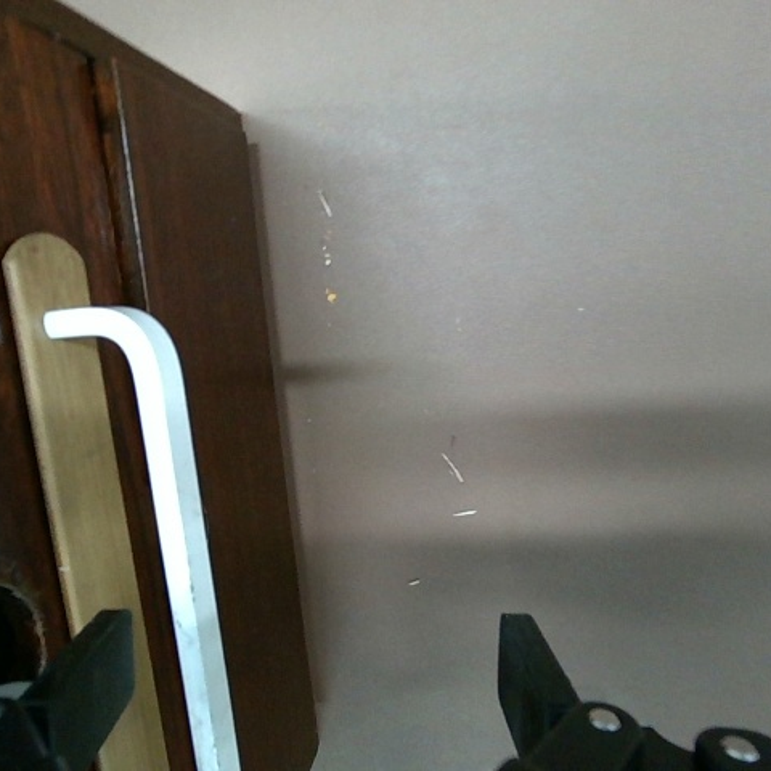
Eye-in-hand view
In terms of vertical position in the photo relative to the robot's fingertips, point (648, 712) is further down.
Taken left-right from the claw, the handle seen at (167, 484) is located 0.040 metres to the left.
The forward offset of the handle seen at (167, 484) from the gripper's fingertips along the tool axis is 0.005 metres.
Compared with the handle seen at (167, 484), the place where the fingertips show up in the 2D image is lower.
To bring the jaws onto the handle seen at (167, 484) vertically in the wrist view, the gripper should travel 0.037 metres up.
